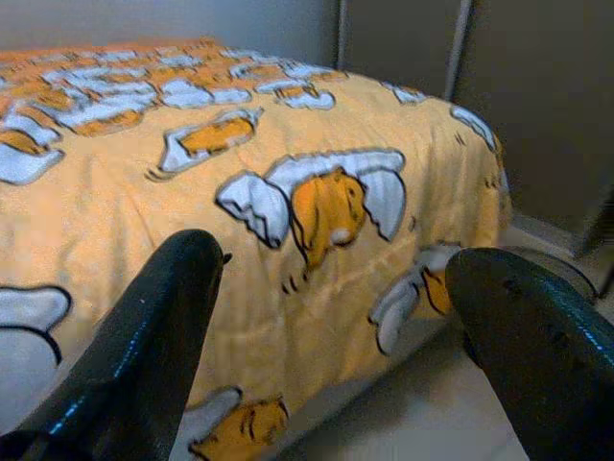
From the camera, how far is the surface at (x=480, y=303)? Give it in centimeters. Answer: About 8.7 centimeters.
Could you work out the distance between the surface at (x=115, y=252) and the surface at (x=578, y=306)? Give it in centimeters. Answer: About 44.4 centimeters.
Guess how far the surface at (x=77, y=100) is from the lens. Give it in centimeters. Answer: About 82.8 centimeters.
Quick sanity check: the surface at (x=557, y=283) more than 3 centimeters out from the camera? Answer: Yes.
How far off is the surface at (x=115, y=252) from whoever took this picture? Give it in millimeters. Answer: About 428 millimeters.
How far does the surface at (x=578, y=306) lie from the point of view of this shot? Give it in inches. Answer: About 2.7 inches.
